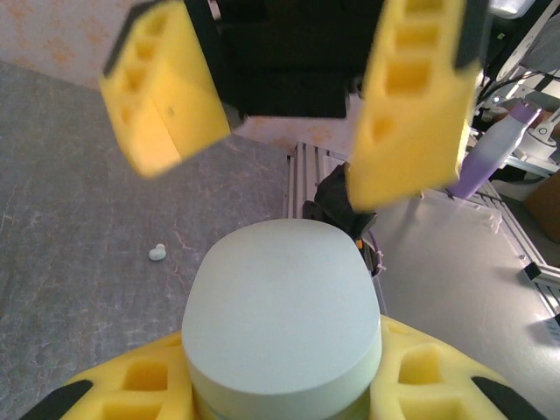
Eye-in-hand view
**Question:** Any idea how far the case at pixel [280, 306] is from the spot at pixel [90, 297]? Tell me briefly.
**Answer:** About 0.394 metres apart.

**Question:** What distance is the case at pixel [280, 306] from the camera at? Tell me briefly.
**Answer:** 0.066 metres or so.

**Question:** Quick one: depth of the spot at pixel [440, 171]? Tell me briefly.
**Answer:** Estimated at 0.088 metres.

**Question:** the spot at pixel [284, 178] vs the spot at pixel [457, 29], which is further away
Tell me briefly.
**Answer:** the spot at pixel [284, 178]

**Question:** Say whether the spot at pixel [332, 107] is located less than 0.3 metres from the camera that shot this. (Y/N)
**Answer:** Y

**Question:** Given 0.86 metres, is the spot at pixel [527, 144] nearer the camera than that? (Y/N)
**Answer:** N

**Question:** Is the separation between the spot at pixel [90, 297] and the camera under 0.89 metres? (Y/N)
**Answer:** Y

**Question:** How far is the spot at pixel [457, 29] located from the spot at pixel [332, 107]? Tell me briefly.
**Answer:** 0.077 metres or so.

